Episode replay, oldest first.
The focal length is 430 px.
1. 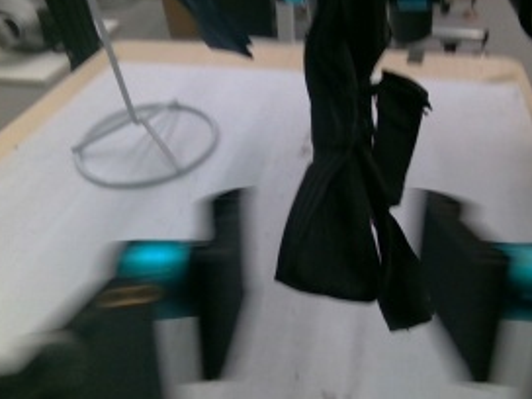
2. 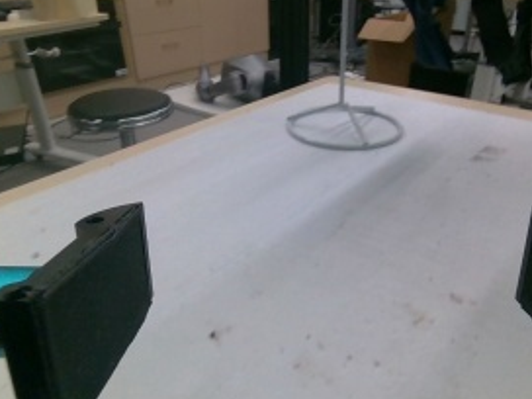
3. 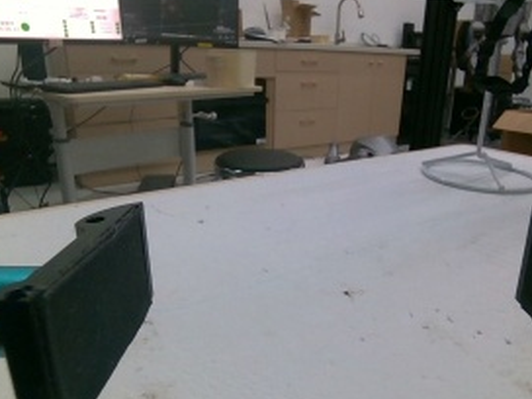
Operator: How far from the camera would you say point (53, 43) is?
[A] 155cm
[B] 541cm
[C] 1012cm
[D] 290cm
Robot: [A]
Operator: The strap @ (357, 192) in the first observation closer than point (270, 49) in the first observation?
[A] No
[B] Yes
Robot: [B]
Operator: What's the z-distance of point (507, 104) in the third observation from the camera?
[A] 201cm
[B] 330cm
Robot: [B]
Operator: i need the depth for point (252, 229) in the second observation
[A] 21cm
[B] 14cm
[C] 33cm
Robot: [C]
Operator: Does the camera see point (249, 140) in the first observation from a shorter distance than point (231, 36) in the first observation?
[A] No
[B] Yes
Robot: [A]
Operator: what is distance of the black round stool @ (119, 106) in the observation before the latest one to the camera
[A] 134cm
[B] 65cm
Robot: [A]
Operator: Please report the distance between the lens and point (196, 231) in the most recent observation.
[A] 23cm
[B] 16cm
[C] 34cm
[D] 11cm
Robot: [C]
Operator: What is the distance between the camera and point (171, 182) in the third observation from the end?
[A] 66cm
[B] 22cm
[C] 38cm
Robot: [C]
